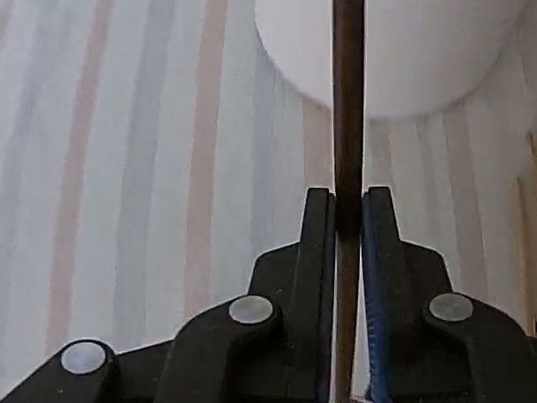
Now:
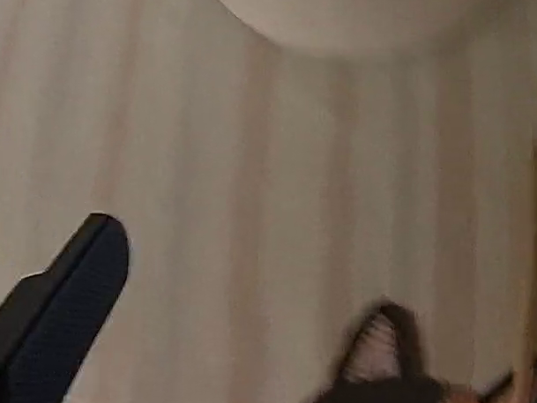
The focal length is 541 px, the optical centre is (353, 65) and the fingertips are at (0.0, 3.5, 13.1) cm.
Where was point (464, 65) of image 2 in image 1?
[463, 121]
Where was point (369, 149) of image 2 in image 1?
[405, 182]
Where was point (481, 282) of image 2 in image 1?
[492, 275]
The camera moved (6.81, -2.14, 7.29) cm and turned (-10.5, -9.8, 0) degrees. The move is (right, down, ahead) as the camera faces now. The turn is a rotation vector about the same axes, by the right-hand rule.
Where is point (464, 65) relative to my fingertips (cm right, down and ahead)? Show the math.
Same point in image 1: (463, 121)
Lens distortion: small
Without the rotation = (463, 121) rotated by (10.5, 9.8, 0) degrees = (564, 22)
Shift in x = 564 - 464 = 100 px
Pixels from centre = 564 - 353 = 211 px
Depth = (focal length * move right - pixels from centre * move ahead) / shift = (541 * 6.81 - 211 * 7.29) / 100 = (3684.21 - 1538.19) / 100 = 2146.02 / 100 = 21.5 cm
Right of the camera = (x - centre x) * depth / focal length = (464 - 353) * 21.5 / 541 = 4.4 cm
Down from the camera = (y - centre y) * depth / focal length = (65 - 65) * 21.5 / 541 = 0.0 cm
Offset = (right, down, depth) - fingertips = (4.4, 0.0, 21.5) - (0.0, 3.5, 13.1) = (4.4, -3.5, 8.4) cm
Between the fingers? no
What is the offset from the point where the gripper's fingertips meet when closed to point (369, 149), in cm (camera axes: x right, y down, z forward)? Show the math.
Same point in image 1: (405, 182)
Lens distortion: small
Without the rotation = (405, 182) rotated by (10.5, 9.8, 0) degrees = (499, 83)
Shift in x = 499 - 369 = 130 px
Pixels from centre = 499 - 353 = 146 px
Depth = (focal length * move right - pixels from centre * move ahead) / shift = (541 * 6.81 - 146 * 7.29) / 130 = (3684.21 - 1064.34) / 130 = 2619.87 / 130 = 20.2 cm
Right of the camera = (x - centre x) * depth / focal length = (369 - 353) * 20.2 / 541 = 0.6 cm
Down from the camera = (y - centre y) * depth / focal length = (149 - 65) * 20.2 / 541 = 3.1 cm
Offset = (right, down, depth) - fingertips = (0.6, 3.1, 20.2) - (0.0, 3.5, 13.1) = (0.6, -0.4, 7.1) cm
Between the fingers? no
